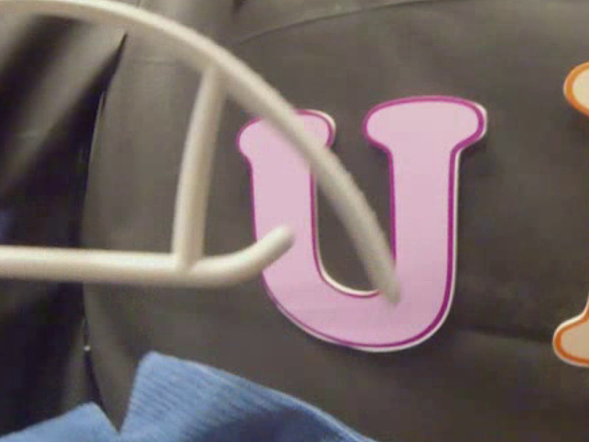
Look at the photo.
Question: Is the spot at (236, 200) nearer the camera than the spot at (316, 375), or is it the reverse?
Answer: Of the spot at (236, 200) and the spot at (316, 375), the lower depth value goes to the spot at (316, 375).

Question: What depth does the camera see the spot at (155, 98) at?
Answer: Along the camera's viewing axis, the spot at (155, 98) is 59.7 centimeters out.

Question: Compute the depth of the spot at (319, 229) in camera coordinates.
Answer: The range from the camera to the spot at (319, 229) is 44.0 centimeters.

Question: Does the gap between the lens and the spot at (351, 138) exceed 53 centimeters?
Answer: Nope.

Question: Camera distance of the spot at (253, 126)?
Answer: Looking through the camera, the spot at (253, 126) is about 49.7 centimeters away.

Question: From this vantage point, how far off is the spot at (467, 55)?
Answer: The range from the camera to the spot at (467, 55) is 34.5 centimeters.

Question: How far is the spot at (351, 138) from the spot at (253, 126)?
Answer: The spot at (351, 138) and the spot at (253, 126) sit about 13.8 centimeters from each other.

